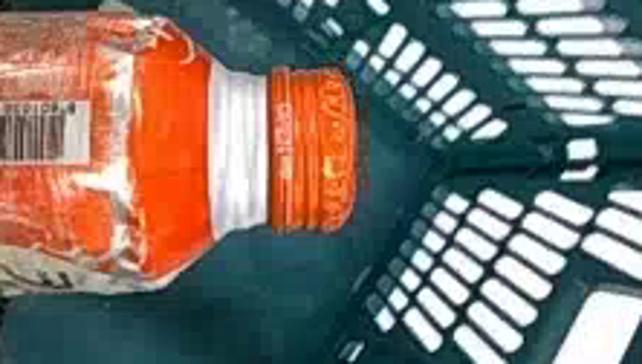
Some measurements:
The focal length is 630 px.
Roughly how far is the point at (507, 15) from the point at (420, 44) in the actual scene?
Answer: 6.0 cm.
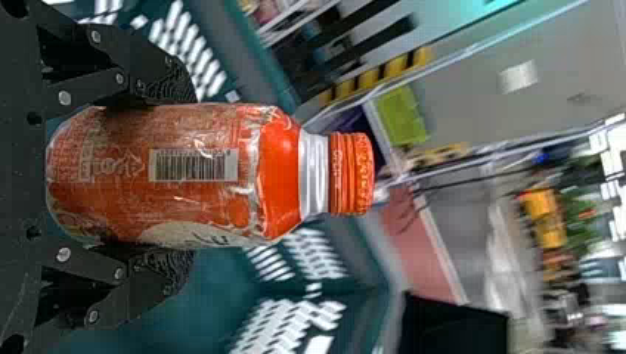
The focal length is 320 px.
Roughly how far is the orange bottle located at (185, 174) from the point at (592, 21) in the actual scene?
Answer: 201.8 cm.
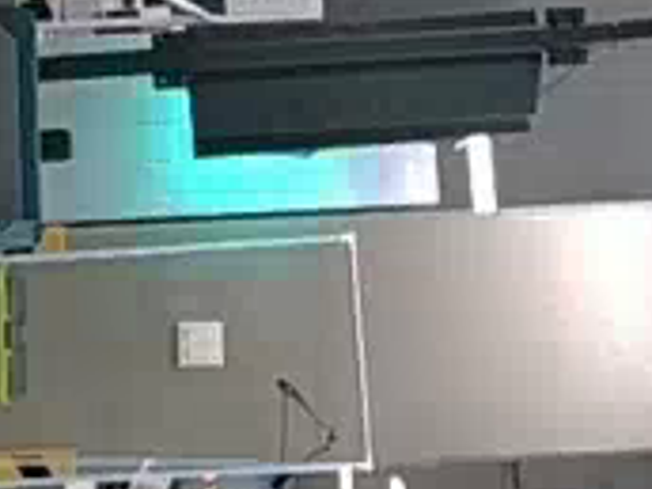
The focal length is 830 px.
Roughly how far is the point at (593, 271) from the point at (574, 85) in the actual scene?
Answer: 124.1 cm.
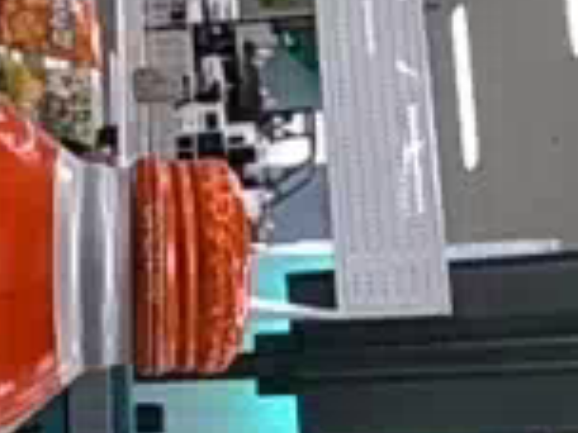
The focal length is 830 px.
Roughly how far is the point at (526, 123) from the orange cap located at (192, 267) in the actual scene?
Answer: 537.7 cm.
